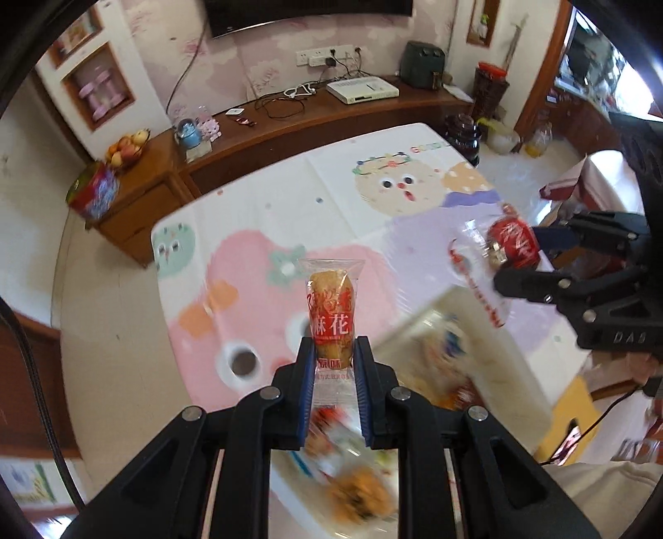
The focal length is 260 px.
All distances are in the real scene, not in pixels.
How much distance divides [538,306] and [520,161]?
1.88 meters

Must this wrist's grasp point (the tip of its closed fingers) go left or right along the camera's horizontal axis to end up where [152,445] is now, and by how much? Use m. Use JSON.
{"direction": "left", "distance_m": 0.048}

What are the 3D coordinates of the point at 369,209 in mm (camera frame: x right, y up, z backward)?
(67, 121, -416)

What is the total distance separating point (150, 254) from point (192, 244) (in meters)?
0.99

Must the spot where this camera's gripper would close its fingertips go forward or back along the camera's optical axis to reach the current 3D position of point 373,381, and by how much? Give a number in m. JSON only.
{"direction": "back", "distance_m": 0.048}

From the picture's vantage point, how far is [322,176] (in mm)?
447

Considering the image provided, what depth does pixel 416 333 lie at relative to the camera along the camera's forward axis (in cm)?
33.2

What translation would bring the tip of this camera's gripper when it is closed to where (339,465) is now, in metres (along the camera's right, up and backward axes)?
(0.012, -0.175, -0.106)

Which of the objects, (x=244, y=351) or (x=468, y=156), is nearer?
(x=244, y=351)

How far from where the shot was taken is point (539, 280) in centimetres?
10.8

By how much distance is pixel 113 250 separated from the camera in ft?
4.00

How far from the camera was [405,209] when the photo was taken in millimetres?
414

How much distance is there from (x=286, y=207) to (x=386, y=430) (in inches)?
16.08

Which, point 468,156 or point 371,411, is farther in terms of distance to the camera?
point 468,156

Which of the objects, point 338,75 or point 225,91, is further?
point 338,75

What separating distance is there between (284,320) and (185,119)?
1.14 metres

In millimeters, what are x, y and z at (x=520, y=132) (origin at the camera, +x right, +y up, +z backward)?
(1494, 1169, -1318)

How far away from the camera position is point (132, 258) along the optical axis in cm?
103.7

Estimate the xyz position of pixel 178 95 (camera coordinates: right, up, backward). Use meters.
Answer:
(-0.771, 0.950, -0.868)

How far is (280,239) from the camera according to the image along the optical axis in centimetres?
39.9

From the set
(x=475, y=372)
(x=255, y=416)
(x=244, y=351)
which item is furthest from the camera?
(x=244, y=351)

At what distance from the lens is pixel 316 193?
17.03 inches

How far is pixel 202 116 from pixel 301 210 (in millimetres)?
1032

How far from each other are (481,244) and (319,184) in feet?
1.17

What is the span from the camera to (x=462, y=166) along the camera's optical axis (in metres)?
0.46

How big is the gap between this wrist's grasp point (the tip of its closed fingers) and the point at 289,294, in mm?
241

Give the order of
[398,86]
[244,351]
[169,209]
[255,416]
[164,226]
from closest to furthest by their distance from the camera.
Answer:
[255,416] → [244,351] → [164,226] → [169,209] → [398,86]
